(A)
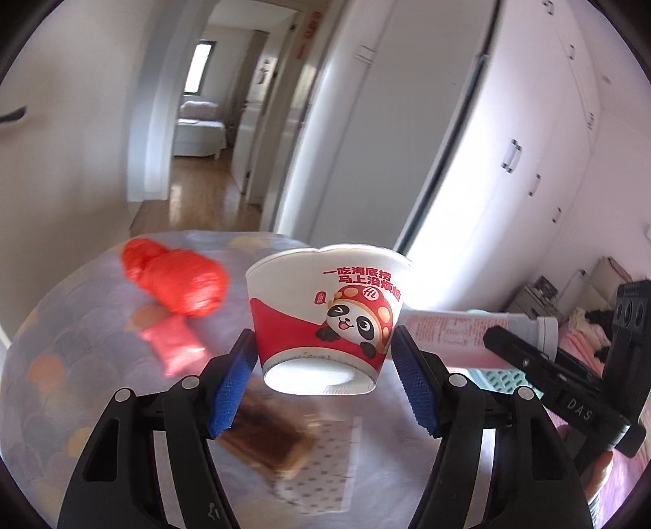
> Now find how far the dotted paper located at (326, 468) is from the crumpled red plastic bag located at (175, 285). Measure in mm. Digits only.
208
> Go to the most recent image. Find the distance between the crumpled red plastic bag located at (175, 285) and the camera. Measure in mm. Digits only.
203
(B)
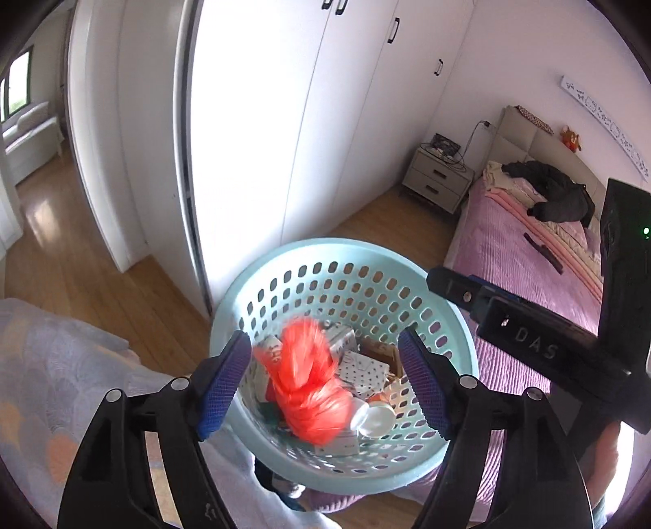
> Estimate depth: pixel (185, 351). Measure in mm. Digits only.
788
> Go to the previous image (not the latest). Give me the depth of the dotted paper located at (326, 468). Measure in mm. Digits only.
157
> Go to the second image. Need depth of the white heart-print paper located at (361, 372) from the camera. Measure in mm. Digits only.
281
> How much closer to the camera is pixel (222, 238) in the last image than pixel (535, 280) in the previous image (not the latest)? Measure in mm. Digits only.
1152
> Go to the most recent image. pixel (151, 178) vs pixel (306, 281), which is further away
pixel (151, 178)
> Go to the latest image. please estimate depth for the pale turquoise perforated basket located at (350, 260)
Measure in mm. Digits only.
278
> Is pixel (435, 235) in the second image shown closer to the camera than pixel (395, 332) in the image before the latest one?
No.
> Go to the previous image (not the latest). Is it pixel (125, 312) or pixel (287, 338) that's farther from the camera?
pixel (125, 312)
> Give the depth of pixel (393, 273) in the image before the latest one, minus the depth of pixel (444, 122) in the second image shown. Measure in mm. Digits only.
-1496
